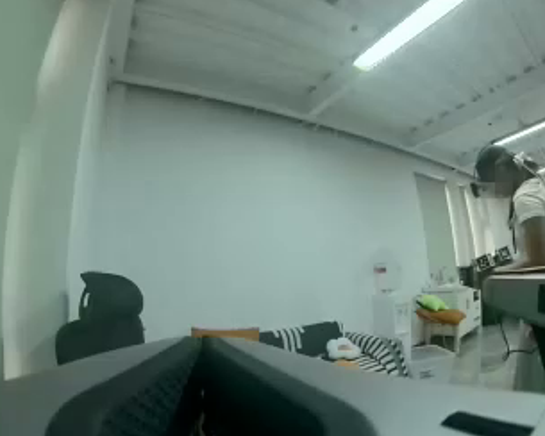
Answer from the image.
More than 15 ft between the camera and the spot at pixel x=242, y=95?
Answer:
no
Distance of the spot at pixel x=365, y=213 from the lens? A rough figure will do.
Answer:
Roughly 11 ft from the viewpoint.
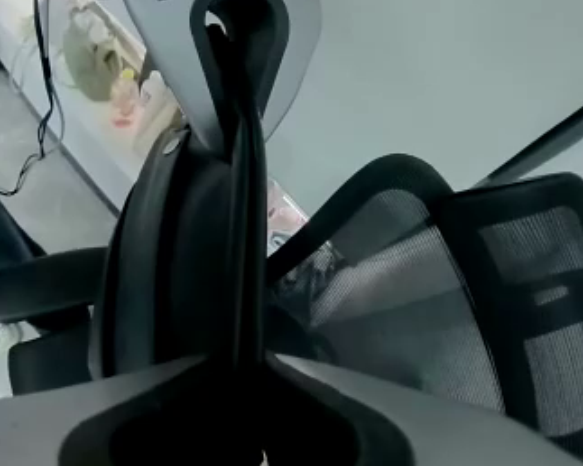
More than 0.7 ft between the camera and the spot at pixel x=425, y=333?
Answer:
yes
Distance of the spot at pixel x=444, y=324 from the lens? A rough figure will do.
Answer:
Roughly 1 ft from the viewpoint.
